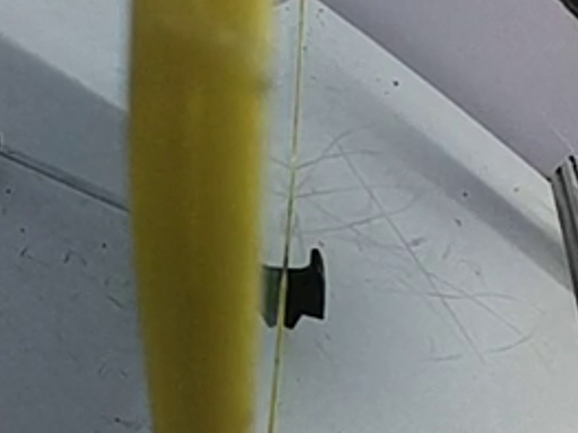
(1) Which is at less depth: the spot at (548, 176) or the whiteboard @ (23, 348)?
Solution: Closer: the whiteboard @ (23, 348)
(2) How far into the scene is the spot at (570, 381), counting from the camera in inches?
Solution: Roughly 18.6 in.
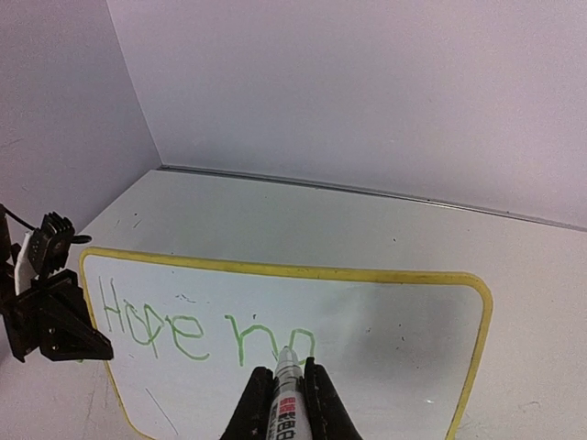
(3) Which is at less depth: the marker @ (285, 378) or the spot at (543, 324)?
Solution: Closer: the marker @ (285, 378)
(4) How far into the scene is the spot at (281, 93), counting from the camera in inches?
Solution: Roughly 21.6 in.
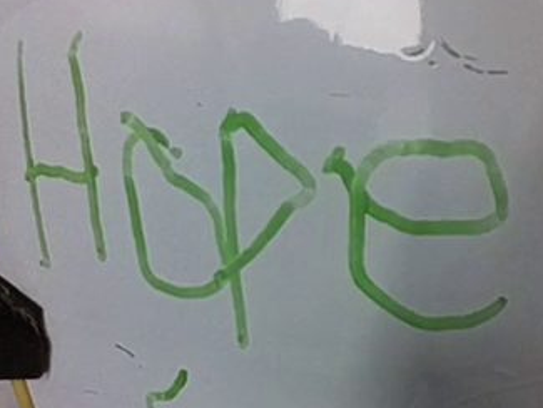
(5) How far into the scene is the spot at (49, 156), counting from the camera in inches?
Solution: Roughly 5.1 in.
